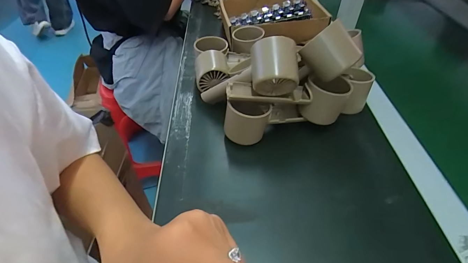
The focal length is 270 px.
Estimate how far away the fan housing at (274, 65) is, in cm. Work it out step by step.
Endpoints: (274, 36), (274, 96)
Real span ≈ 7.3 cm
Apparent span = 96 - 36 = 60 px
Distance = focal length · real span / apparent span = 270 · 7.3 / 60 = 32.9 cm
